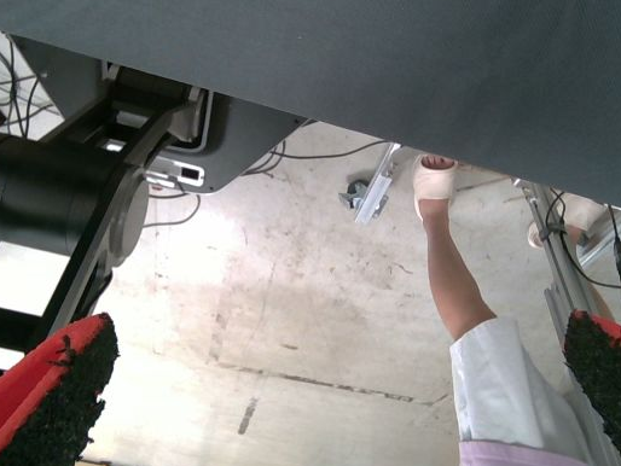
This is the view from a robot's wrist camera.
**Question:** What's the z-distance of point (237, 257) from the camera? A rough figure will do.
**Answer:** Roughly 63 in

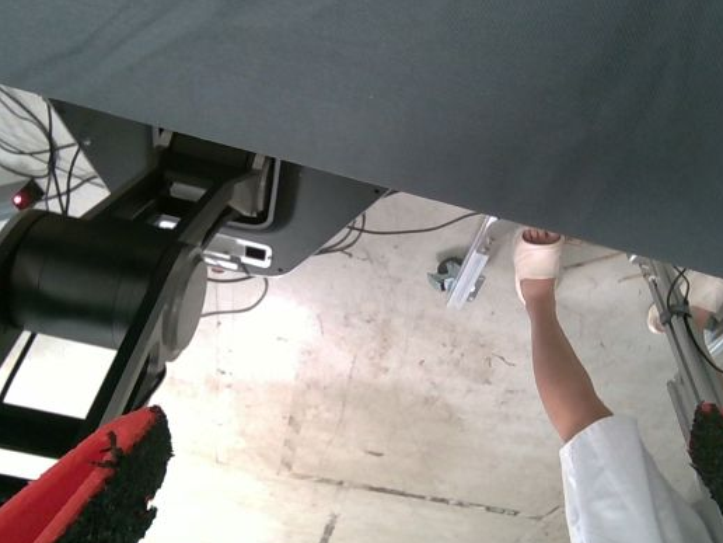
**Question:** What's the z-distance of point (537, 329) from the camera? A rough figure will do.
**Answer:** Roughly 44 in

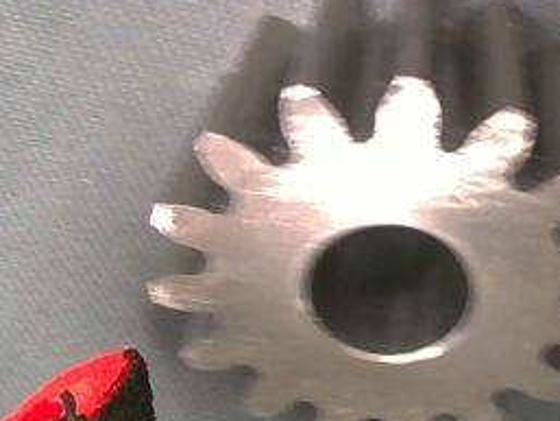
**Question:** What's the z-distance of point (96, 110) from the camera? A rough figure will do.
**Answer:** Roughly 4 in

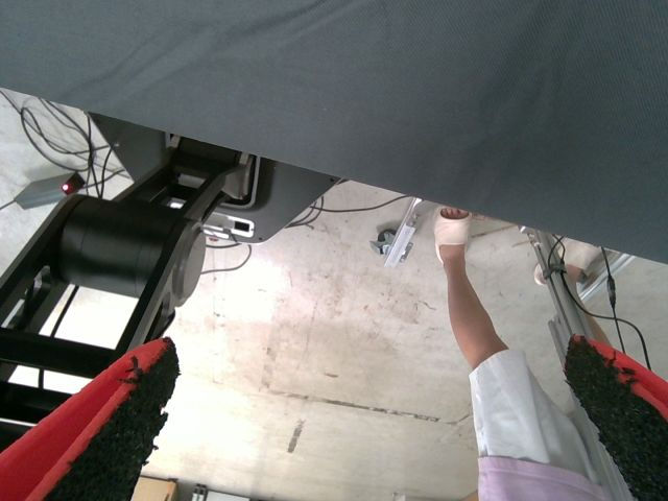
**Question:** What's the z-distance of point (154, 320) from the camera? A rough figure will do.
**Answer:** Roughly 18 in

